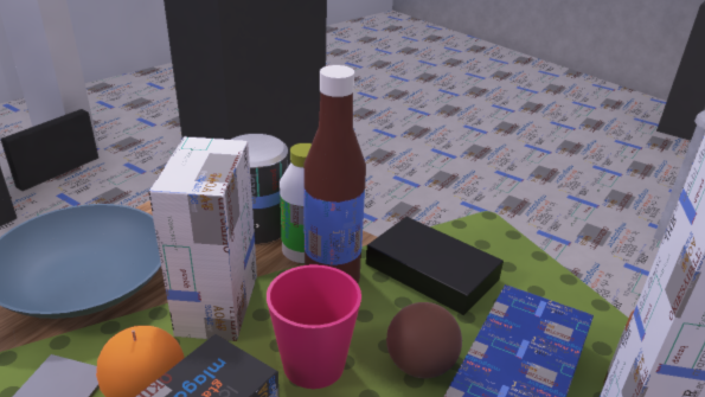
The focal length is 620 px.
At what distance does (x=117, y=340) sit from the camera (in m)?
0.493

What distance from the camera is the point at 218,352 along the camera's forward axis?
476mm

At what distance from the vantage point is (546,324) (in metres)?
0.563

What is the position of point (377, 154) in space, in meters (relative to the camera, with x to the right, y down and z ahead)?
(0.104, -0.184, 2.646)

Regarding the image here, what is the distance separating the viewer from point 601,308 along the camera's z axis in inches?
25.35

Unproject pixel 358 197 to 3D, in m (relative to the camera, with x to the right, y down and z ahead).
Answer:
(0.005, -0.001, 0.594)

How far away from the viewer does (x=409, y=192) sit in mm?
2397

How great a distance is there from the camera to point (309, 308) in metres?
0.565

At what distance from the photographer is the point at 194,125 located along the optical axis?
1753mm

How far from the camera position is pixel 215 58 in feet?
5.203

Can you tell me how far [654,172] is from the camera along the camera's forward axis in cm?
260.1
